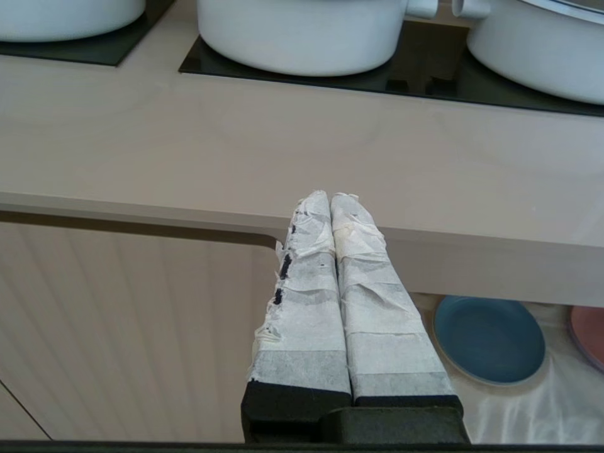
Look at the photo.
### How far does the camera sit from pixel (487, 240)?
Roughly 379 millimetres.

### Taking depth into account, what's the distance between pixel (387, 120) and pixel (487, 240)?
Roughly 208 millimetres.

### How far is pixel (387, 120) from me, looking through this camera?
Roughly 514 millimetres.

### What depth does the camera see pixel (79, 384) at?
Roughly 573 millimetres.

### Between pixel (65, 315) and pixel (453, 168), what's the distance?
Roughly 464 millimetres.

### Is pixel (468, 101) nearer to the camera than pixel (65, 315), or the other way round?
Pixel (65, 315).

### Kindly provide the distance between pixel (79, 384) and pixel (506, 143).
Roughly 658 millimetres.

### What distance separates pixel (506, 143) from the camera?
Roughly 507 millimetres.

